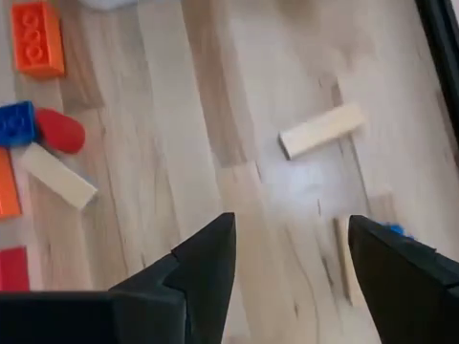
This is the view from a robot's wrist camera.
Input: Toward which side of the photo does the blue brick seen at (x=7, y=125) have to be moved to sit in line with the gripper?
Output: right
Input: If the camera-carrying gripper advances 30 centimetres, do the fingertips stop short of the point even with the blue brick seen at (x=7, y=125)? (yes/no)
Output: no
